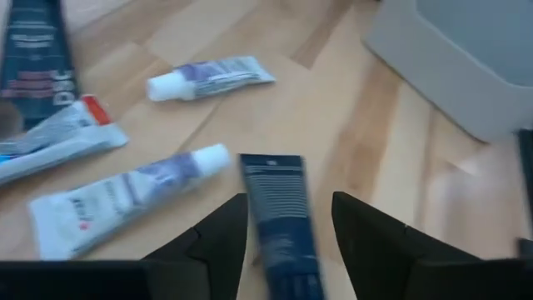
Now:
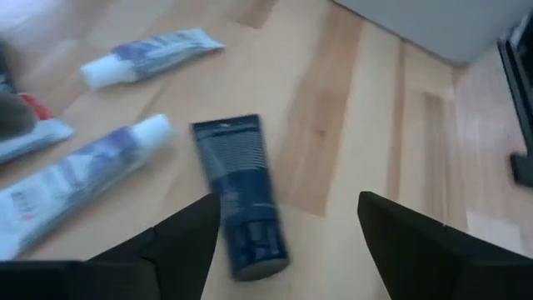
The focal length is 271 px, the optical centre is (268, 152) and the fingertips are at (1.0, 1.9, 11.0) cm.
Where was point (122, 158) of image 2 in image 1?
[180, 184]
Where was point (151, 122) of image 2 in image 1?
[211, 151]
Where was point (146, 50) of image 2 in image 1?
[209, 74]
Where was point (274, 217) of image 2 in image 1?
[316, 270]
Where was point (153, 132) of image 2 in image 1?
[212, 163]
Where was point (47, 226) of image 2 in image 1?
[100, 238]
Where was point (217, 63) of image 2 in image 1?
[267, 96]
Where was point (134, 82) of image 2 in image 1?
[189, 101]
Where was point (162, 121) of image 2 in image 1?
[222, 152]
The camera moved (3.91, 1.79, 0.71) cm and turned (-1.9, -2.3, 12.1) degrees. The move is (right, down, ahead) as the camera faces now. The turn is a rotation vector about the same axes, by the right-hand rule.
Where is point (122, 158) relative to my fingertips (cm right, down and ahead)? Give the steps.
Same point in image 1: (180, 184)
Lens distortion: small
With the camera's turn undone = (180, 184) rotated by (1.9, 2.3, -12.1) degrees = (200, 191)
Parallax in x = 200 - 122 = 78 px
Pixels from centre = 200 - 268 = -68 px
Depth = (focal length · move right - pixels from centre · move ahead) / parallax = (271 · 3.91 - (-68) · 0.71) / 78 = (1059.61 - (-48.28)) / 78 = 1107.89 / 78 = 14.2 cm
Right of the camera = (x - centre x) · depth / focal length = (122 - 268) · 14.2 / 271 = -7.7 cm
Down from the camera = (y - centre y) · depth / focal length = (158 - 152) · 14.2 / 271 = 0.3 cm
From the fingertips = (right, down, depth) - fingertips = (-7.7, 0.3, 14.2) - (1.0, 1.9, 11.0) = (-8.7, -1.6, 3.2) cm
Would the fingertips close on that exact spot? no
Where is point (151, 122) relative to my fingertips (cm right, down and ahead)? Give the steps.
Same point in image 1: (211, 151)
Lens distortion: small
With the camera's turn undone = (211, 151) rotated by (1.9, 2.3, -12.1) degrees = (222, 153)
Parallax in x = 222 - 151 = 71 px
Pixels from centre = 222 - 268 = -46 px
Depth = (focal length · move right - pixels from centre · move ahead) / parallax = (271 · 3.91 - (-46) · 0.71) / 71 = (1059.61 - (-32.66)) / 71 = 1092.27 / 71 = 15.4 cm
Right of the camera = (x - centre x) · depth / focal length = (151 - 268) · 15.4 / 271 = -6.6 cm
Down from the camera = (y - centre y) · depth / focal length = (122 - 152) · 15.4 / 271 = -1.7 cm
From the fingertips = (right, down, depth) - fingertips = (-6.6, -1.7, 15.4) - (1.0, 1.9, 11.0) = (-7.6, -3.6, 4.4) cm
Would the fingertips close on that exact spot? no
